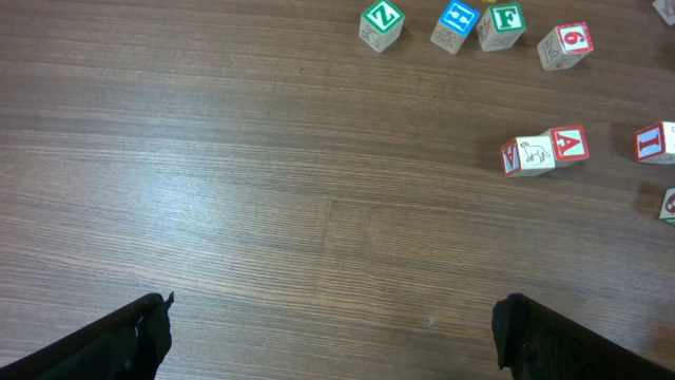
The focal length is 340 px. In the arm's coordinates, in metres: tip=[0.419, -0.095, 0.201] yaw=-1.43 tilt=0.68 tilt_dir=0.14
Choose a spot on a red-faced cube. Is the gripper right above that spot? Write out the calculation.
Red-faced cube: at (655, 137)
Spot straight below the gripper: (336, 282)
Error right in the image ≈ 0.281 m
Error up in the image ≈ 0.127 m
Image right, in the arm's axes = (cos(yaw), sin(yaw)) = (cos(-1.43), sin(-1.43)) = (0.140, -0.990)
Image up, in the arm's axes = (-sin(yaw), cos(yaw)) = (0.990, 0.140)
Move = error right × image right + error up × image up = 0.281 × (0.140, -0.990) + 0.127 × (0.990, 0.140) = (0.165, -0.260) m
New position = tip + move = (0.419, -0.095) + (0.165, -0.260) = (0.584, -0.355) m
Length of the move = √(0.165² + (-0.260)²) = 0.308 m
Lined up (within 0.02 m)? 0.308 ≥ 0.02, so no
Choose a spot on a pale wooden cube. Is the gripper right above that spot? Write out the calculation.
Pale wooden cube: at (528, 159)
Spot straight below the gripper: (336, 282)
Error right in the image ≈ 0.162 m
Error up in the image ≈ 0.102 m
Image right, in the arm's axes = (cos(yaw), sin(yaw)) = (cos(-1.43), sin(-1.43)) = (0.140, -0.990)
Image up, in the arm's axes = (-sin(yaw), cos(yaw)) = (0.990, 0.140)
Move = error right × image right + error up × image up = 0.162 × (0.140, -0.990) + 0.102 × (0.990, 0.140) = (0.124, -0.146) m
New position = tip + move = (0.419, -0.095) + (0.124, -0.146) = (0.543, -0.241) m
Length of the move = √(0.124² + (-0.146)²) = 0.192 m
Lined up (within 0.02 m)? 0.192 ≥ 0.02, so no
